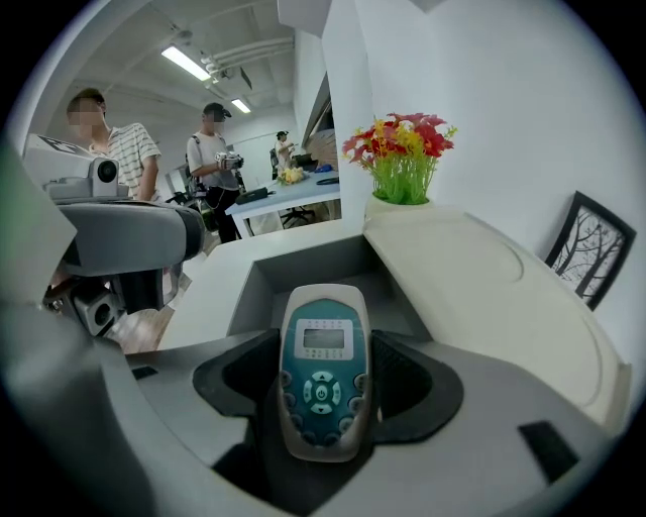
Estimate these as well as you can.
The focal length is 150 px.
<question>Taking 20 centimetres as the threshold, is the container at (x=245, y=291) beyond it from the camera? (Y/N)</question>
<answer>N</answer>
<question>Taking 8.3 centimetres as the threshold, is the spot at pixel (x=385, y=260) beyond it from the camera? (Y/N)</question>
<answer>Y</answer>
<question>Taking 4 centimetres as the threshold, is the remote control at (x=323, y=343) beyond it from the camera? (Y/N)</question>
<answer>Y</answer>
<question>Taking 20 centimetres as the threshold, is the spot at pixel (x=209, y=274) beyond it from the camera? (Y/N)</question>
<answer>Y</answer>
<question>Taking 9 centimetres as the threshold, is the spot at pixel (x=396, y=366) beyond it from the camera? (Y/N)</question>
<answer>N</answer>
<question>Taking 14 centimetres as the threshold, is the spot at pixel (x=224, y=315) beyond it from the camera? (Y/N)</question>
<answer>Y</answer>
